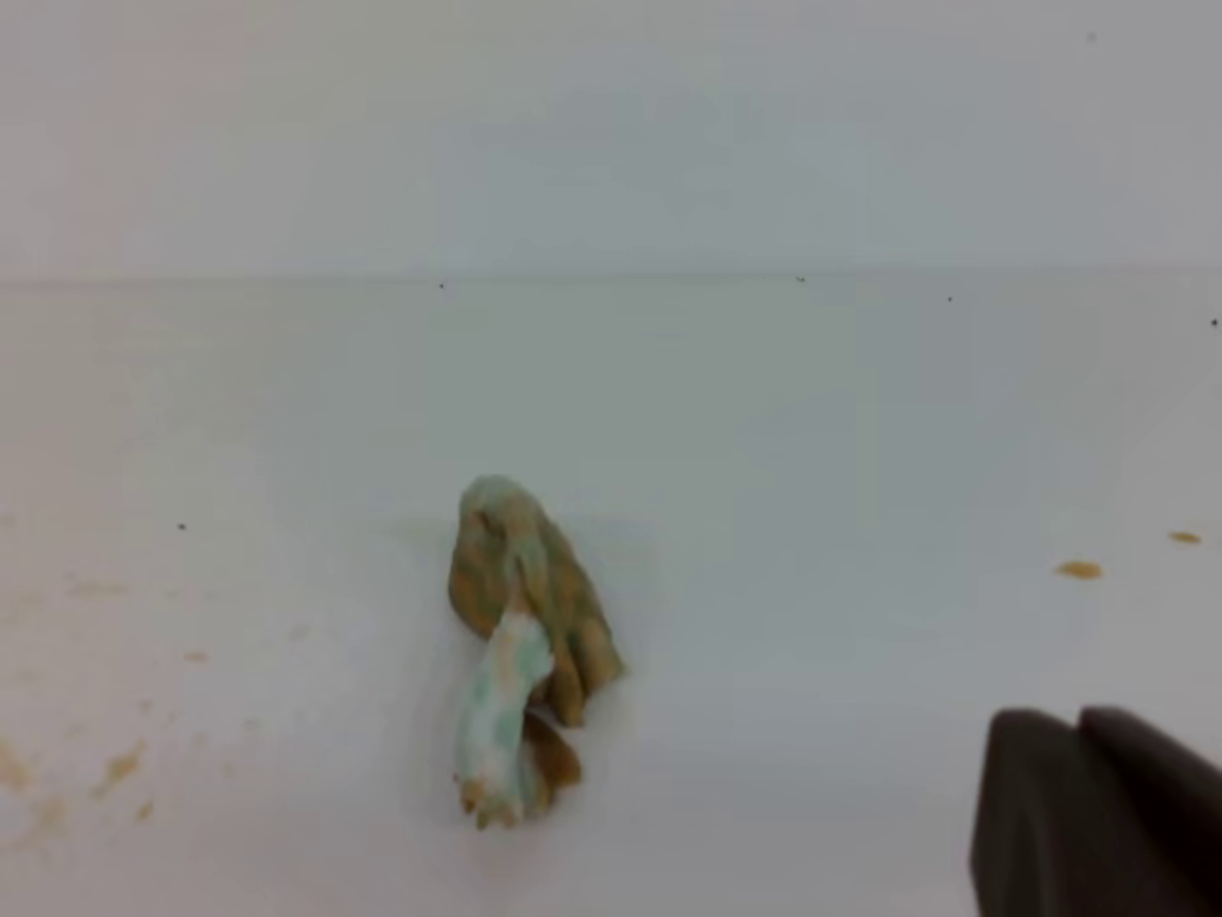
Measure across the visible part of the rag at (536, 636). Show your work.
Real size ≈ 9.8 cm
Edge pixels: (532, 494), (542, 811)
Size in the image = √((542 - 532)² + (811 - 494)²) = 317 px
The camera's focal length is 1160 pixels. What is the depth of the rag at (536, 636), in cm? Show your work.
Depth = focal length × real size / size in the image = 1160 × 9.8 / 317 = 35.9 cm
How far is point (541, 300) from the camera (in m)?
0.57
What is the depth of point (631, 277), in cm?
59.0
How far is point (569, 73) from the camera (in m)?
0.54
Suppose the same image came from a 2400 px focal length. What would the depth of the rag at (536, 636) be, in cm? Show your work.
Depth = focal length × real size / size in the image = 2400 × 9.8 / 317 = 74.2 cm
